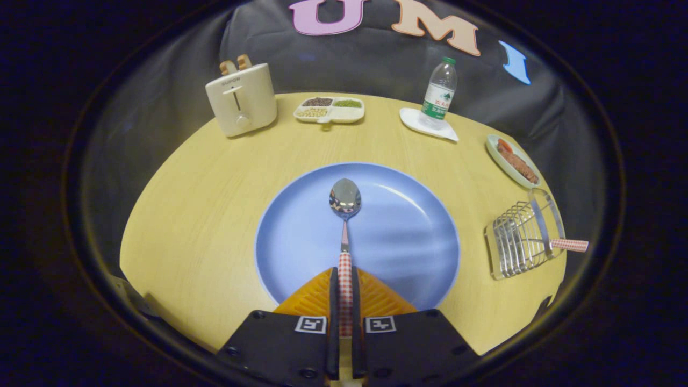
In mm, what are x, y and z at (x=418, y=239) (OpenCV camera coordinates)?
(80, 51, 182)

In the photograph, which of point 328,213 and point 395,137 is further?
point 395,137

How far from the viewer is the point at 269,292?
0.120 m

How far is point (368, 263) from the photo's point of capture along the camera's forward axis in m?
0.168

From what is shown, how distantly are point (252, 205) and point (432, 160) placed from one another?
0.979 feet

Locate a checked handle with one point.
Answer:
(570,245)

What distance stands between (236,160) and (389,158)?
265 millimetres

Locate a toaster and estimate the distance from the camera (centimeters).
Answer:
[242, 99], 23.5 centimeters

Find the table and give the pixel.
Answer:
(204, 215)

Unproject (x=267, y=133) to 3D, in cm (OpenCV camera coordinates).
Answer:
(-16.4, -15.8, 31.0)

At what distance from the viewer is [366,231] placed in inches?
7.40

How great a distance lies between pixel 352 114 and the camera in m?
0.334

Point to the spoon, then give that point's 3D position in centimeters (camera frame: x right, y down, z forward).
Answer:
(345,201), at (-0.2, 0.2, 19.6)

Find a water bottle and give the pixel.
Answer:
(441,91)

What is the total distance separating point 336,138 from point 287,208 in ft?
0.594

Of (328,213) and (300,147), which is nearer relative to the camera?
(328,213)

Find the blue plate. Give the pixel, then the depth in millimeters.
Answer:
(398, 231), 189 millimeters

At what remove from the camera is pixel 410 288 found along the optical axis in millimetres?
148

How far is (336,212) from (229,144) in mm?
297

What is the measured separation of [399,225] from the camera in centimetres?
19.3

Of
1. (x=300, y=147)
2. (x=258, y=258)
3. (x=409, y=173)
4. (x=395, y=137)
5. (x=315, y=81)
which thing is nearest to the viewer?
(x=258, y=258)

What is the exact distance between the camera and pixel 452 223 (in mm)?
169

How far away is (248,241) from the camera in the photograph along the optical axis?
0.180m
